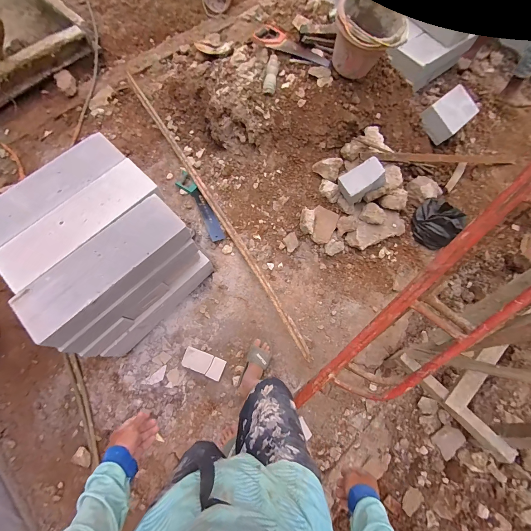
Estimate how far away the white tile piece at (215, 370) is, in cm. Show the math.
Endpoints: (220, 358), (211, 379)
Real size: about 11.2 cm
Size in the image = sqrt((220 - 211)^2 + (379 - 358)^2) = 23 px
Focal length: about 270 px
Depth = focal length * real size / size in the image = 270 * 11.2 / 23 = 131.5 cm
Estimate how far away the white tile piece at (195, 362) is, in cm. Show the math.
Endpoints: (183, 355), (210, 365)
Real size: about 14.1 cm
Size in the image = sqrt((210 - 183)^2 + (365 - 355)^2) = 29 px
Depth = focal length * real size / size in the image = 270 * 14.1 / 29 = 131.3 cm
